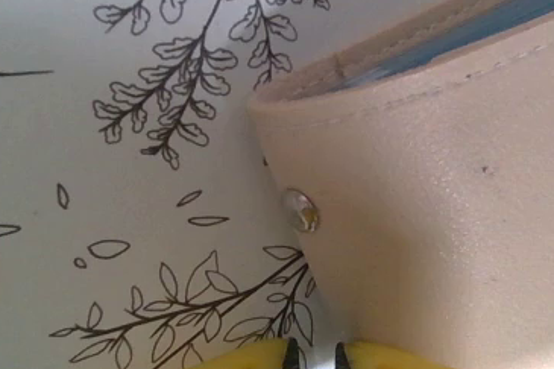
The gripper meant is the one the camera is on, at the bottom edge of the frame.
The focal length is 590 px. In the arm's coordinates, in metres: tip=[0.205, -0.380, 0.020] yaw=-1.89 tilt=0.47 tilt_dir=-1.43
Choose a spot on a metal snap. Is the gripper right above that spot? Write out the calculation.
Metal snap: pixel (302, 210)
Spot straight below the gripper: (308, 349)
Error right in the picture ≈ -0.005 m
Error up in the picture ≈ 0.029 m
Picture right, in the arm's axes = (cos(yaw), sin(yaw)) = (cos(-1.89), sin(-1.89)) = (-0.314, -0.949)
Picture up, in the arm's axes = (-sin(yaw), cos(yaw)) = (0.949, -0.314)
Move = error right × picture right + error up × picture up = -0.005 × (-0.314, -0.949) + 0.029 × (0.949, -0.314) = (0.029, -0.004) m
Goal = tip + move = (0.205, -0.380) + (0.029, -0.004) = (0.234, -0.384) m
Distance to move = √(0.029² + (-0.004)²) = 0.029 m
Lined up (within 0.02 m)? 0.029 ≥ 0.02, so no
